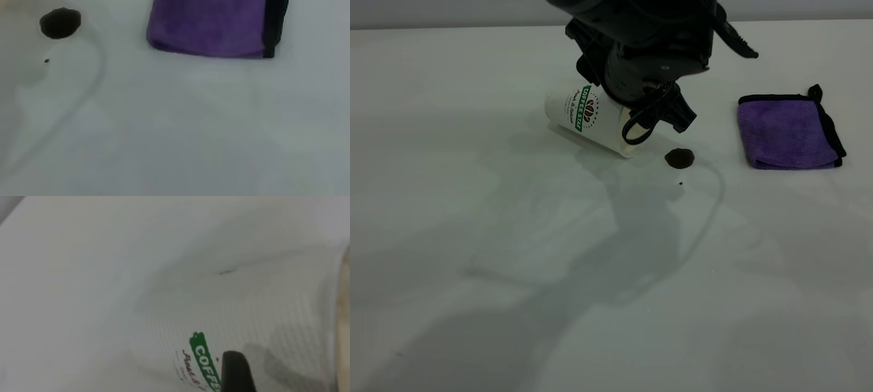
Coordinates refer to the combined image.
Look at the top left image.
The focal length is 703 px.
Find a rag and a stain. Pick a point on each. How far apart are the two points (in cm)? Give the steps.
Rag: at (216, 0), depth ~ 59.8 cm
Stain: at (62, 24), depth ~ 60.8 cm
Offset in the image plane ~ 13.4 cm
Depth offset = 60.8 - 59.8 = 1.0 cm
Total distance = sqrt(offset in the image plane**2 + depth offset**2) = sqrt(13.4**2 + 1.0**2) = 13.4 cm
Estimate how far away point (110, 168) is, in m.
0.530
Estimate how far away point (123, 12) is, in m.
0.610
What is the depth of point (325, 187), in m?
0.509
